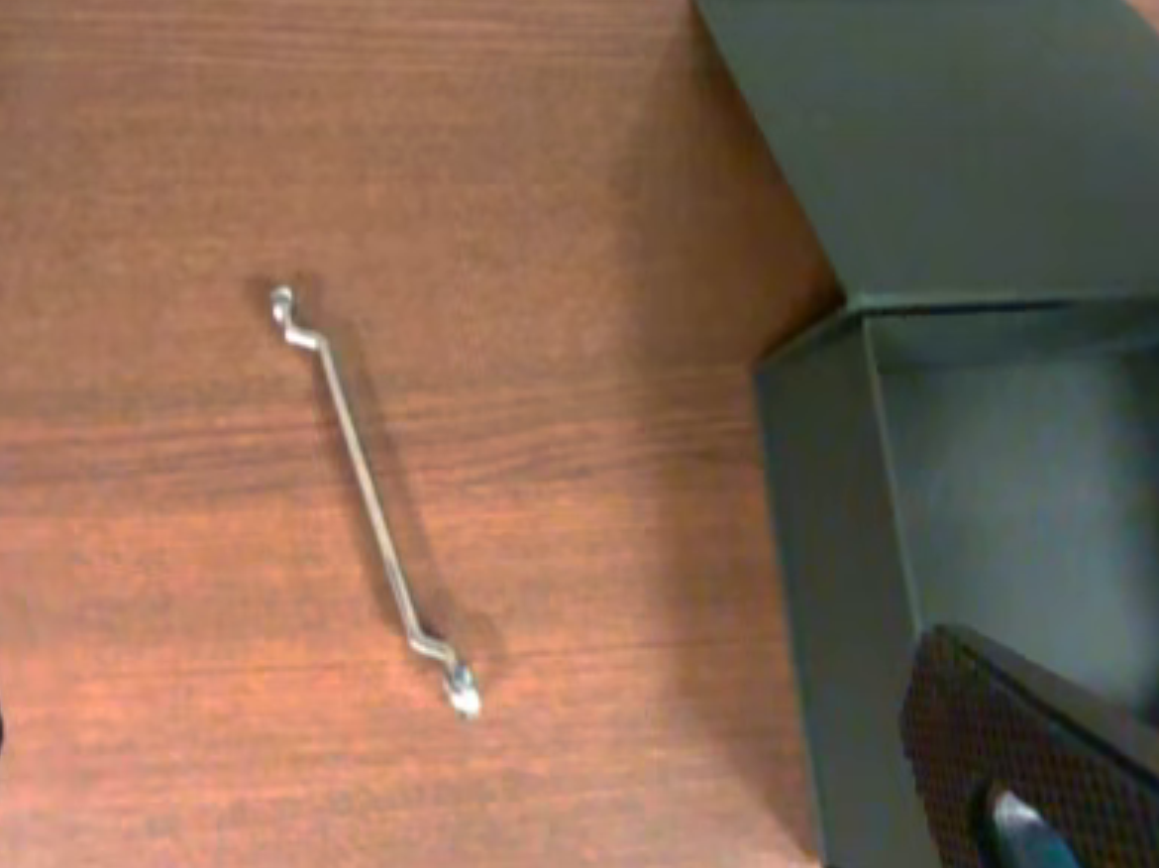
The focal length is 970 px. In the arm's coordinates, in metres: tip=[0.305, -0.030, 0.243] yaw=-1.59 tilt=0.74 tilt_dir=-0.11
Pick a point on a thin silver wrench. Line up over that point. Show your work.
Thin silver wrench: at (459, 679)
Spot straight below the gripper: (390, 634)
Gap right in the picture ~ 0.023 m
Gap up in the picture ~ -0.015 m
Picture right, in the arm's axes = (cos(yaw), sin(yaw)) = (cos(-1.59), sin(-1.59)) = (-0.019, -1.000)
Picture up, in the arm's axes = (-sin(yaw), cos(yaw)) = (1.000, -0.019)
Move = gap right * picture right + gap up * picture up = 0.023 * (-0.019, -1.000) + (-0.015) * (1.000, -0.019) = (-0.015, -0.023) m
Target = tip + move = (0.305, -0.030) + (-0.015, -0.023) = (0.290, -0.053) m
Distance to move = sqrt((-0.015)**2 + (-0.023)**2) = 0.027 m
Lined up already (within 0.02 m)? 0.027 >= 0.02, so no
